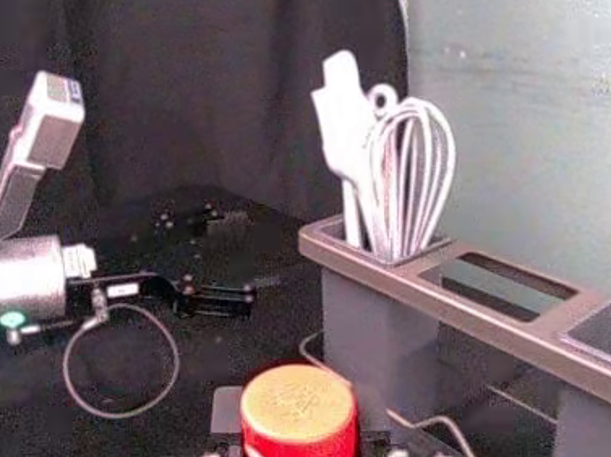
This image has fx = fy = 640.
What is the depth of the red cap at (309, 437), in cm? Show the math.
True span ≈ 2.5 cm
Opposite edges: (243, 442), (359, 434)
Span in the image = √((359 - 243)² + (442 - 434)²) = 116 px
Depth = focal length × true span / span in the image = 640 × 2.5 / 116 = 13.8 cm
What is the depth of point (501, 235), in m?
0.936
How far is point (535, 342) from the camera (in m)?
0.261
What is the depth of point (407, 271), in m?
0.325
